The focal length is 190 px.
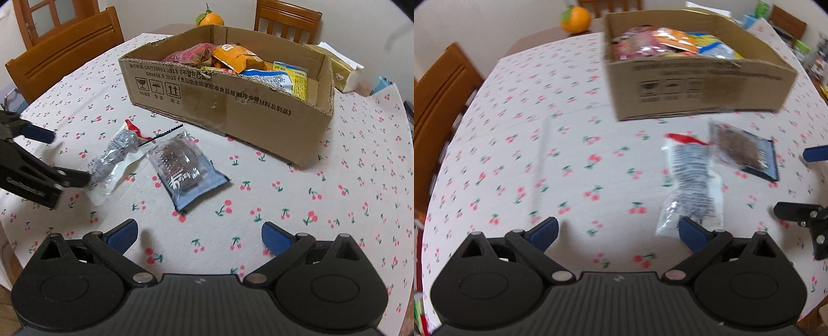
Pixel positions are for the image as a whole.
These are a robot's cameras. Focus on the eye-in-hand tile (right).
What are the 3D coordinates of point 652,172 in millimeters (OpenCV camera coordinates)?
(31, 0, 180)

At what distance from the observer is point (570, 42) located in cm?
35.9

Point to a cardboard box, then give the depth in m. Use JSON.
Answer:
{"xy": [698, 85], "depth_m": 0.173}

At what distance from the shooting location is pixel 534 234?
0.10 meters

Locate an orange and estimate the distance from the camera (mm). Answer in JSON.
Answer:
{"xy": [575, 18], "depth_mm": 348}

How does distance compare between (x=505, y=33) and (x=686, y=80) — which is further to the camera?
(x=505, y=33)

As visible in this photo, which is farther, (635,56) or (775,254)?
(635,56)

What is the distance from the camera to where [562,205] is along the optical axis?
0.565 ft

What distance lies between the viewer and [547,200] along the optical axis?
0.18 m

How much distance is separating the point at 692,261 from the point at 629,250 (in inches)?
3.49

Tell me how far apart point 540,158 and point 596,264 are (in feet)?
0.42

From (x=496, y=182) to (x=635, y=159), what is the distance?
0.16 metres

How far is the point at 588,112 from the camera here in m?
0.23

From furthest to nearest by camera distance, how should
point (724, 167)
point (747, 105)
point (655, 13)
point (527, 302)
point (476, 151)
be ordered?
point (655, 13) → point (476, 151) → point (747, 105) → point (724, 167) → point (527, 302)

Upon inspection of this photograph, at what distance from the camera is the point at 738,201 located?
0.16m

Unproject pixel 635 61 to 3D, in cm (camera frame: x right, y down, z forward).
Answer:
(1.4, -9.7, 14.7)

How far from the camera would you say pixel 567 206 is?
6.74 inches

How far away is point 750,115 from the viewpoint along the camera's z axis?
8.16 inches

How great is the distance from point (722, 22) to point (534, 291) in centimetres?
48.4
